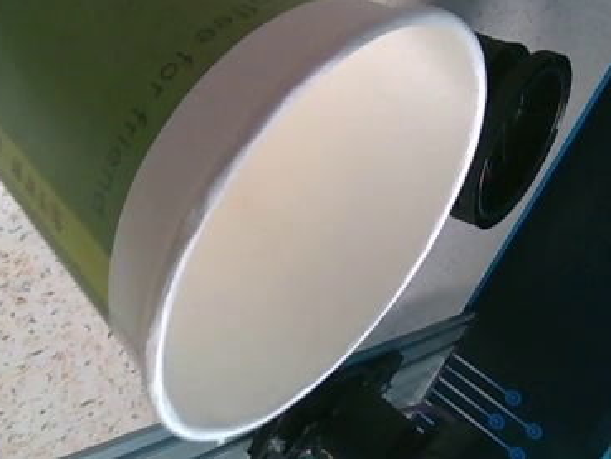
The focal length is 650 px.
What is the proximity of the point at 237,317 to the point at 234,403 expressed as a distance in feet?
0.08

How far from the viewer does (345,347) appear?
152 millimetres

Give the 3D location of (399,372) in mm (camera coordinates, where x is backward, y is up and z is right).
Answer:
(-669, -145, 96)

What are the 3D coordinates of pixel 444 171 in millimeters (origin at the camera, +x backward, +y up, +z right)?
(-144, 13, 31)

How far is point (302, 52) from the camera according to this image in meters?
0.09

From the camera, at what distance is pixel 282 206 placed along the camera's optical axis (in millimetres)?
161

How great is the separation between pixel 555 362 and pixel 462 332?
11.0 cm

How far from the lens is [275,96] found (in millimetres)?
83

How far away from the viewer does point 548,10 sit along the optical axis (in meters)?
0.44

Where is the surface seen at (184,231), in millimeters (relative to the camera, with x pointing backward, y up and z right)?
(-83, 0, -16)

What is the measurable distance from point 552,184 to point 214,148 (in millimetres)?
731

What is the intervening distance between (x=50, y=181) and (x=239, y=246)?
0.193 feet

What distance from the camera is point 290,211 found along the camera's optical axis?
161 mm

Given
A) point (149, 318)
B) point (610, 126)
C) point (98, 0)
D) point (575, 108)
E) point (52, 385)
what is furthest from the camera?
point (610, 126)

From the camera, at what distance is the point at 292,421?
476 millimetres

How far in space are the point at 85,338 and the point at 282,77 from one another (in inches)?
7.99

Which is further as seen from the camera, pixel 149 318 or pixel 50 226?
pixel 50 226

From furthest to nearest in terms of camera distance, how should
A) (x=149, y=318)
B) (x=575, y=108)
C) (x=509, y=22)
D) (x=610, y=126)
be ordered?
(x=610, y=126)
(x=575, y=108)
(x=509, y=22)
(x=149, y=318)

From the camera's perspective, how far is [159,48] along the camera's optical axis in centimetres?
9.7

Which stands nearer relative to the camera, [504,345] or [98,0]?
[98,0]

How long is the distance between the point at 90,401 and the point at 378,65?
219mm

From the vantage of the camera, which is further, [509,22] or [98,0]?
[509,22]

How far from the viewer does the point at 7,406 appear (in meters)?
0.24
